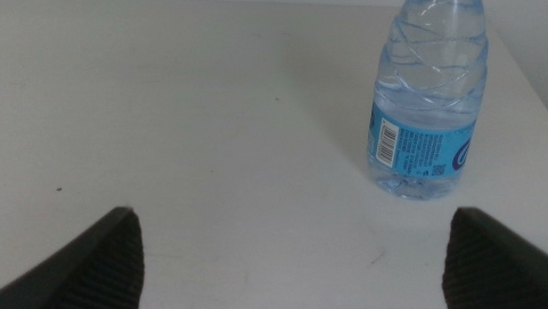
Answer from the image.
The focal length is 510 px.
Compared with the fingertips, the bottle sits off to the side by 9 cm right.
The approach depth from the fingertips to the bottle is about 18 cm.
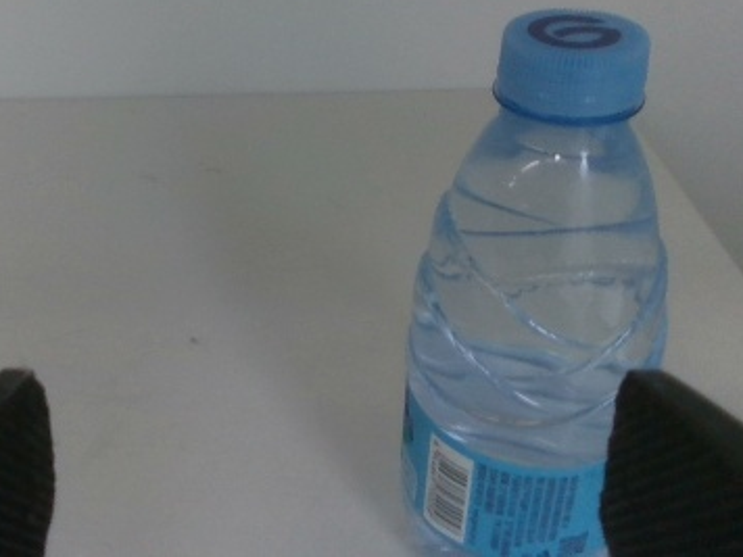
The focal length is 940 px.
Compared with the fingertips, the bottle sits off to the side by 5 cm right.
The approach depth from the fingertips to the bottle is about 10 cm.
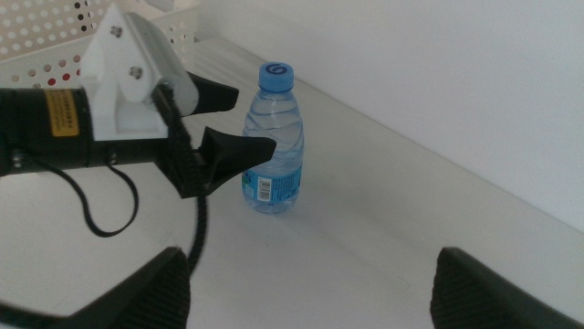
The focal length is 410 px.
Compared with the fingertips, the bottle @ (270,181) sits off to the side by 3 cm left.
The approach depth from the fingertips to the bottle is about 29 cm.
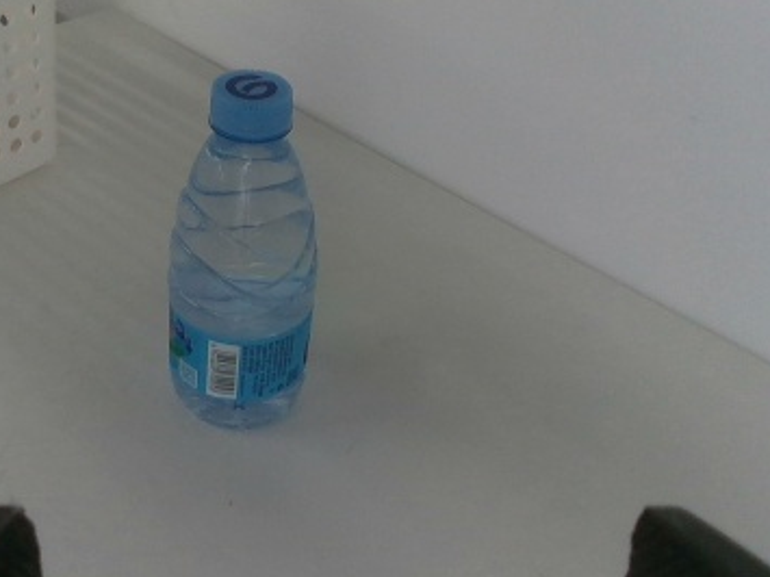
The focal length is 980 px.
Compared with the fingertips, the bottle sits off to the side by 3 cm left.
The approach depth from the fingertips to the bottle is about 28 cm.
